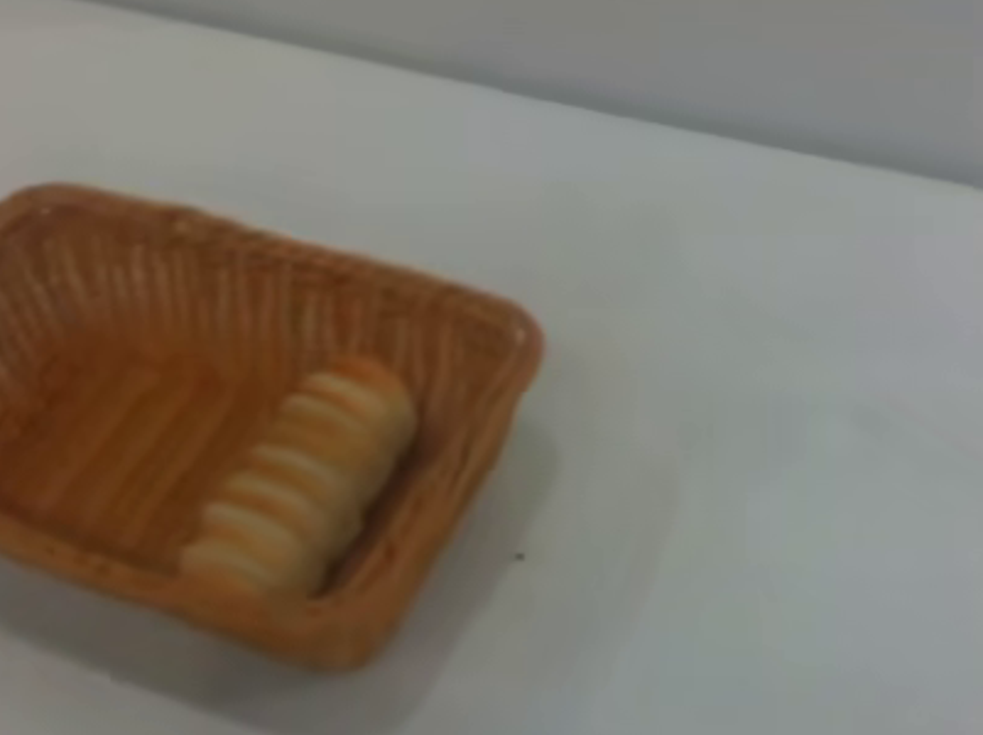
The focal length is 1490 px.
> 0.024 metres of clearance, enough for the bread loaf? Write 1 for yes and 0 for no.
0
